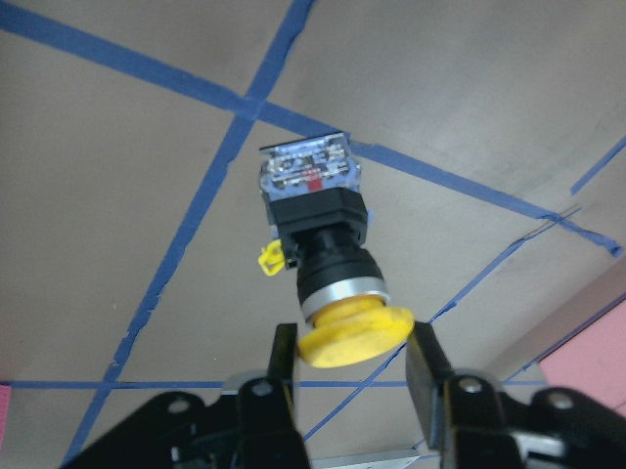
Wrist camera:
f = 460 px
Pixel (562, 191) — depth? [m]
About 0.32 metres.

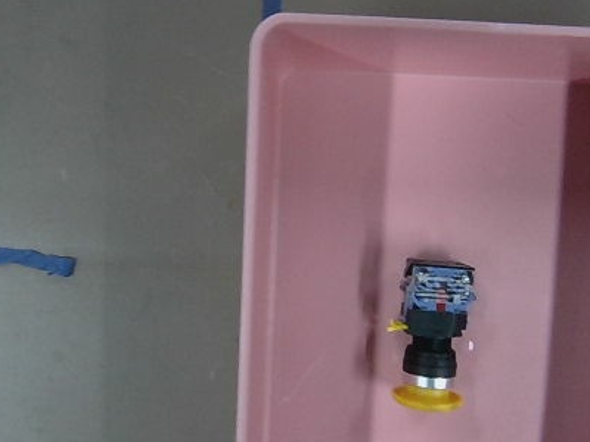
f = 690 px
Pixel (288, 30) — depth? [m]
About 0.28 metres.

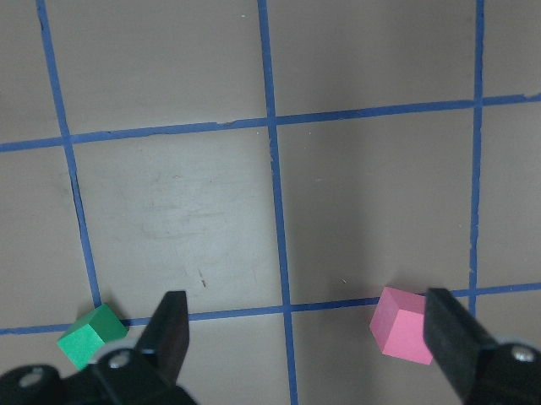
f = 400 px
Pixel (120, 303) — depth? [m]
About 0.50 metres.

